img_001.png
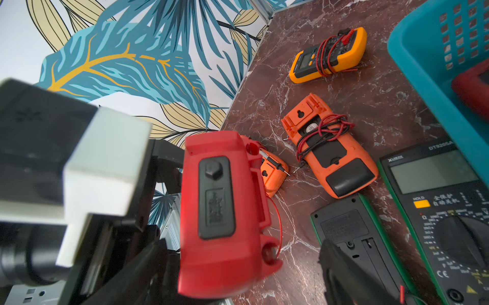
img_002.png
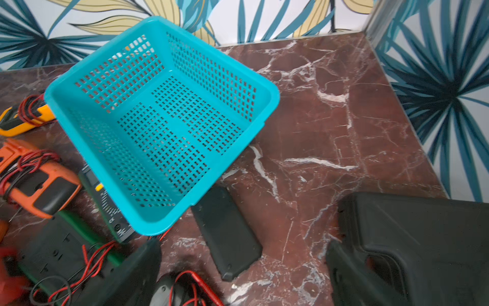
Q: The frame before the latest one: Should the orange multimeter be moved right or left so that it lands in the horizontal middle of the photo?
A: Left.
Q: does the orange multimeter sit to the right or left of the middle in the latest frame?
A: Left.
